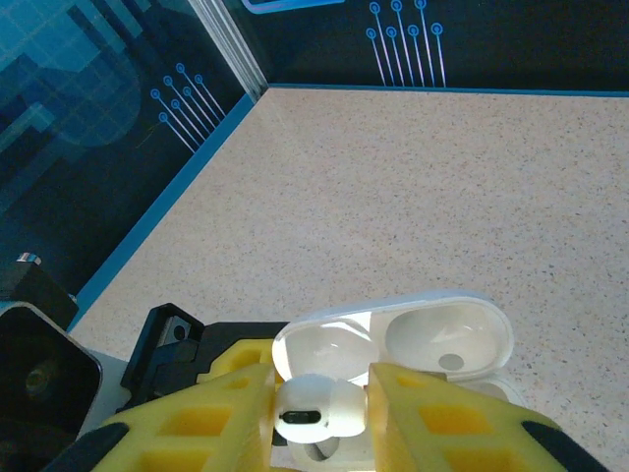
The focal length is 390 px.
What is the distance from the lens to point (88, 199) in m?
0.671

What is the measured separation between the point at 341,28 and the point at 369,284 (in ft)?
1.454

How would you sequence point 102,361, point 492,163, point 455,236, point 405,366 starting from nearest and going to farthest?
point 405,366, point 102,361, point 455,236, point 492,163

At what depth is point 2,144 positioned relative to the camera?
56.0 cm

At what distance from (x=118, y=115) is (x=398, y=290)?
57.4 cm

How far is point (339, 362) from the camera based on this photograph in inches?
3.82

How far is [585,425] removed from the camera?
0.304 metres

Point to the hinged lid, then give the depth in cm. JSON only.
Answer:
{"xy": [442, 339], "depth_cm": 8.7}

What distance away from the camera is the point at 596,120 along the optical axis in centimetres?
45.6

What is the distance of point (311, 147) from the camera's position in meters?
0.645

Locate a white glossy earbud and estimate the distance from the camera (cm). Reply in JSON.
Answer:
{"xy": [310, 408], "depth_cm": 8.3}

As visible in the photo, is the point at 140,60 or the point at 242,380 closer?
the point at 242,380

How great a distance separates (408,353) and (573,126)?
0.503 metres

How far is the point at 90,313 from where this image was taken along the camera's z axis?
630mm

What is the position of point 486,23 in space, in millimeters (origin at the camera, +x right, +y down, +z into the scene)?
(226, -288, 506)

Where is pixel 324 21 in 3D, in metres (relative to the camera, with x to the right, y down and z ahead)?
(0.015, -0.367, 0.642)

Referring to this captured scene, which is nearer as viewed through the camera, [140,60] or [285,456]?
[285,456]

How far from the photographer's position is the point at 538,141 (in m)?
0.474

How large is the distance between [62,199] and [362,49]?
56.4cm
